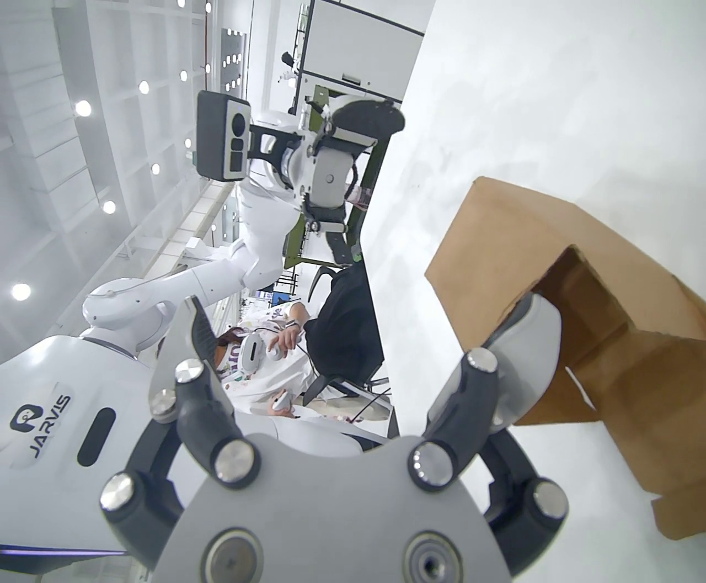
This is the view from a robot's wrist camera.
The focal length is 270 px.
Between the spot at 272,82 and the spot at 117,132, the greater distance from the camera belongs to the spot at 272,82.
The vector from the spot at 556,449 to the spot at 117,132 has a length of 5.86 m.
From the lens, the spot at 222,231 is about 6.05 m away.
